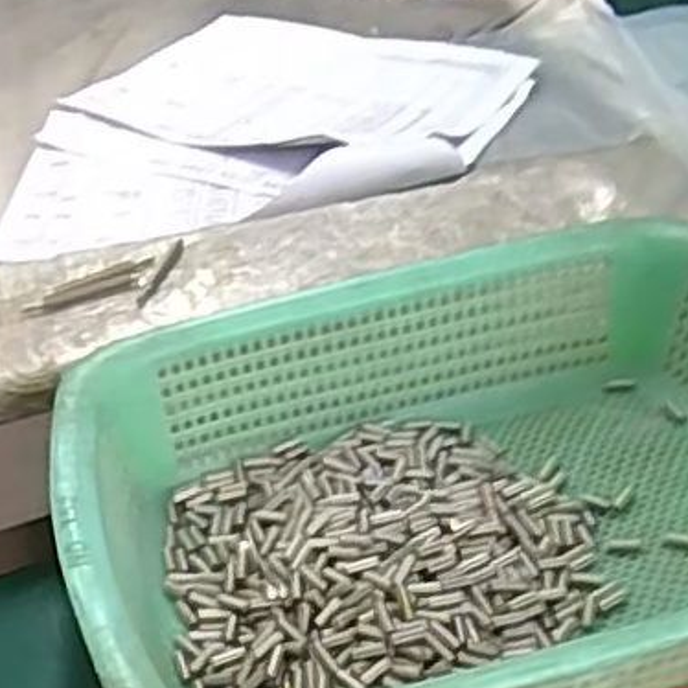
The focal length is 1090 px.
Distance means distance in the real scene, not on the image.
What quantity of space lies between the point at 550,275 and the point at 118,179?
0.342 metres

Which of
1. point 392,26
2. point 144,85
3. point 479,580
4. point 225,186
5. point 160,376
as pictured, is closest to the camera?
point 479,580

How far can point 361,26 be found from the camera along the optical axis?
947mm

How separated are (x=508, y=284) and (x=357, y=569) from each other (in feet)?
0.521

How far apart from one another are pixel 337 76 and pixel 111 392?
1.576 feet

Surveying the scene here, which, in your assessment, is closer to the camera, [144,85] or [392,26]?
[144,85]

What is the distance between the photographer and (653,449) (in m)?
0.482

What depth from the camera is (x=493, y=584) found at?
41.4cm

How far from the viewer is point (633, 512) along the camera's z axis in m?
0.457

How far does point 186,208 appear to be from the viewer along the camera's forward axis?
0.716 meters

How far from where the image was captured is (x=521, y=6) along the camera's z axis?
94.1 cm

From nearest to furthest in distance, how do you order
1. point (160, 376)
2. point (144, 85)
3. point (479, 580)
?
point (479, 580), point (160, 376), point (144, 85)

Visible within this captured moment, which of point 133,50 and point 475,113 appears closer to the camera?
point 475,113

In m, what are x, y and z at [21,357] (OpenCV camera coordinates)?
(-0.155, 0.007, 0.512)

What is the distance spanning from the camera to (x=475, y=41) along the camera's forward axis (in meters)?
0.903

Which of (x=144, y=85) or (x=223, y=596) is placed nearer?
(x=223, y=596)

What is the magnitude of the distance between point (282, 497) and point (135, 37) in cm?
61.3

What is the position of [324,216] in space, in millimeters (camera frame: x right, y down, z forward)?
(-11, -69, 606)

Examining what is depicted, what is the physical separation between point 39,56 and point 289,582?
64.8 cm

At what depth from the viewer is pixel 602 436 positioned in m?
0.492

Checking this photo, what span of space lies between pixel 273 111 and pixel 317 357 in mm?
379

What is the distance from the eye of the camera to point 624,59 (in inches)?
32.81

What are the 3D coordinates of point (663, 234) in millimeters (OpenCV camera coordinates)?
(136, -46, 487)
